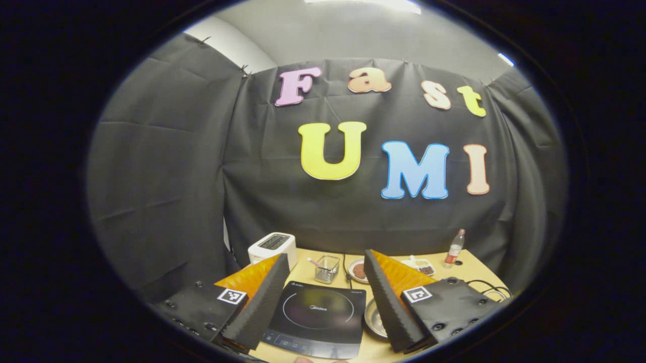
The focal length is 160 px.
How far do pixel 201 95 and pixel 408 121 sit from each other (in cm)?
129.1

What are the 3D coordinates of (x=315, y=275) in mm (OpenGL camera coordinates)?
(-31, -427, -564)

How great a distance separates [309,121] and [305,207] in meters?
0.57

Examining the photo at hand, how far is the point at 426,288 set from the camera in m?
0.06

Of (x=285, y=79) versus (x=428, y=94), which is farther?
(x=285, y=79)

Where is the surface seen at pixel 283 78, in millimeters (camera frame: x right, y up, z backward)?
(-315, 973, -1020)

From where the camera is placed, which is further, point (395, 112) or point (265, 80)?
point (265, 80)

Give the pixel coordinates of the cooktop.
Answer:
(318, 315)

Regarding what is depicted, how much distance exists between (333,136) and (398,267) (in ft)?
2.75

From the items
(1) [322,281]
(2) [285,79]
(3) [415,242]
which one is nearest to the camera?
(1) [322,281]

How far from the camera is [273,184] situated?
2.921 ft

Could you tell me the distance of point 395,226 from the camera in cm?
76.2

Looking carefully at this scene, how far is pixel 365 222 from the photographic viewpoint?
0.80 meters

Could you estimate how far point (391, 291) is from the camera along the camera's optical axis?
0.236 ft

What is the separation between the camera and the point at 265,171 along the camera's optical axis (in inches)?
35.51

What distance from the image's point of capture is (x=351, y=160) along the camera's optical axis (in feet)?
2.64

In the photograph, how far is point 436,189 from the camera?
0.71 m

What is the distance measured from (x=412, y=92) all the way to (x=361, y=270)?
3.967 ft
